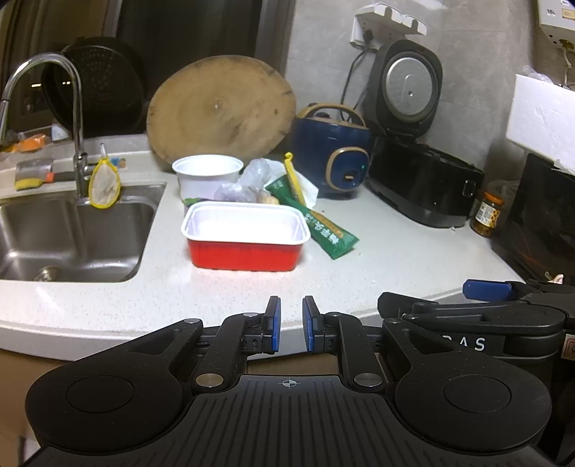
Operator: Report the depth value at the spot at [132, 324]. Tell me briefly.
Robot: Relative to the camera, the spot at [132, 324] sits at a depth of 25.6 cm.
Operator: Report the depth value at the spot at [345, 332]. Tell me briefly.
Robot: Relative to the camera, the spot at [345, 332] sits at a depth of 8.8 cm.
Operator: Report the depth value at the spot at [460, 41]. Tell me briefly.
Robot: Relative to the camera, the spot at [460, 41] sits at a depth of 60.4 cm.
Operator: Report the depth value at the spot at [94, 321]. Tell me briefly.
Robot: Relative to the camera, the spot at [94, 321] sits at a depth of 24.2 cm.
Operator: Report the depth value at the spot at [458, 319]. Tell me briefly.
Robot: Relative to the camera, the spot at [458, 319] sits at a depth of 10.8 cm.
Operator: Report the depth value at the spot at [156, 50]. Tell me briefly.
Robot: Relative to the camera, the spot at [156, 50] sits at a depth of 59.8 cm.
